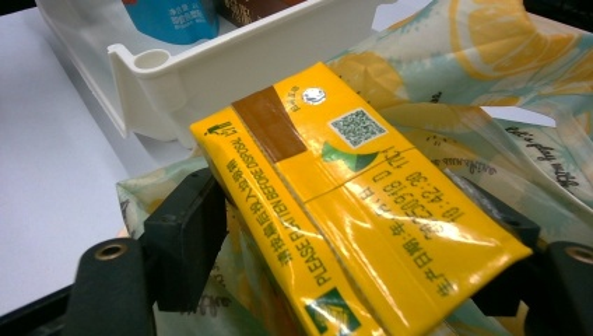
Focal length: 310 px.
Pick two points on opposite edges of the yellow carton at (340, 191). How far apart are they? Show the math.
True size ≈ 6.7 cm
Endpoints: (263, 91), (439, 319)
Size in the image = √((439 − 263)² + (319 − 91)²) = 288 px
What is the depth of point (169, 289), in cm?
6.7
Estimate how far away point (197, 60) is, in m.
0.15
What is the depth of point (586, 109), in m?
0.12
